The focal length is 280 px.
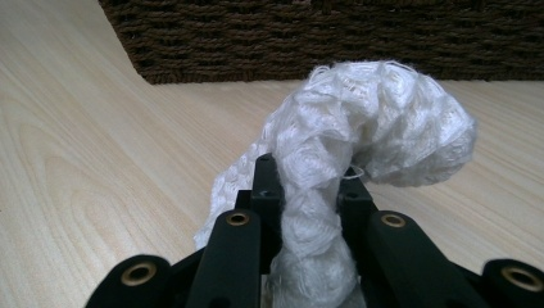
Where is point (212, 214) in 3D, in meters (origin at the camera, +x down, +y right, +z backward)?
(0.025, -0.024, -0.116)

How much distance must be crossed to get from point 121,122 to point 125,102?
0.82 inches

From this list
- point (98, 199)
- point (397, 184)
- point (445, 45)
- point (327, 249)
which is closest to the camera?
point (327, 249)

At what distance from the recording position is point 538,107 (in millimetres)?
205

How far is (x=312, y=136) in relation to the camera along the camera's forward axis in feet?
0.271

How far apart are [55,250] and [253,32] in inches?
6.79

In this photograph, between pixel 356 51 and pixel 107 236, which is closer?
pixel 107 236

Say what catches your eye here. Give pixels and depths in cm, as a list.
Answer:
- light wooden table (96,159): 18.0 cm
- white knitted cloth (377,128): 8.5 cm

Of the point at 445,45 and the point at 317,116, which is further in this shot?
the point at 445,45

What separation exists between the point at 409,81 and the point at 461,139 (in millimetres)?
23

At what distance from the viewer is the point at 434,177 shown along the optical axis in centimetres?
9.3

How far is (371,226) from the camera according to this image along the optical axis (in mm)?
69

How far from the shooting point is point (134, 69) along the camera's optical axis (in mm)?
232

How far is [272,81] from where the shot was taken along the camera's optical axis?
222 mm

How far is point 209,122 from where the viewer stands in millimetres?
198

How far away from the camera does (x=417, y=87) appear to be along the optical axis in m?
0.084

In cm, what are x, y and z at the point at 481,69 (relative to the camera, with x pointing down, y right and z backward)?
(-6.5, 16.1, -21.0)

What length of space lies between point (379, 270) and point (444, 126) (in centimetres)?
5.0
